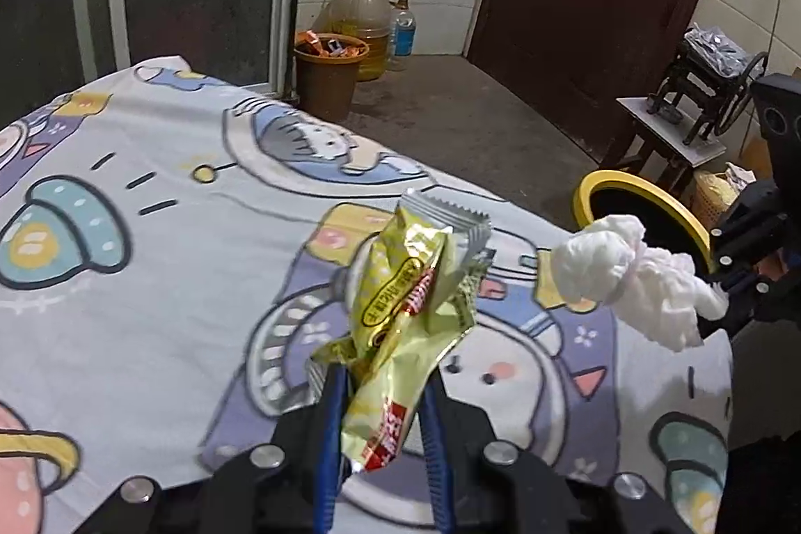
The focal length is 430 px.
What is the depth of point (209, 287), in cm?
28.9
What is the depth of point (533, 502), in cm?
6.5
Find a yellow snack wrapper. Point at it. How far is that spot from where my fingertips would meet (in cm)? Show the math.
Where the fingertips would meet: at (380, 381), depth ≈ 13.1 cm
Yellow snack wrapper: at (428, 262), depth ≈ 12.6 cm
Ahead = object depth − fingertip depth = 12.6 − 13.1 = -0.5 cm
Right of the fingertips ≈ 1.4 cm
Down from the fingertips ≈ -3.7 cm
Total distance = √(ahead² + right² + down²) = √((-0.5)² + 1.4² + (-3.7)²) = 4.0 cm
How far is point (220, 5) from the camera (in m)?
0.993
